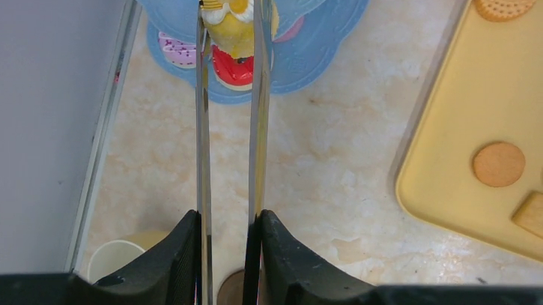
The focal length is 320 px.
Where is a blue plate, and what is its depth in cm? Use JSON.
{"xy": [303, 55], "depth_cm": 35.6}
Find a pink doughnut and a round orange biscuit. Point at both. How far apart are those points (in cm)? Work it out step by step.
Pink doughnut: pixel (180, 51), depth ≈ 35.7 cm
Round orange biscuit: pixel (499, 158), depth ≈ 30.9 cm
Difference across the image ≈ 33.8 cm
Depth difference = 35.7 - 30.9 = 4.8 cm
Distance = sqrt(difference across the image^2 + depth difference^2) = sqrt(33.8^2 + 4.8^2) = 34.1 cm
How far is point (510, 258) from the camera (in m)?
0.316
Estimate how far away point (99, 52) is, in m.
0.451
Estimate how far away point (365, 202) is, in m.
0.350
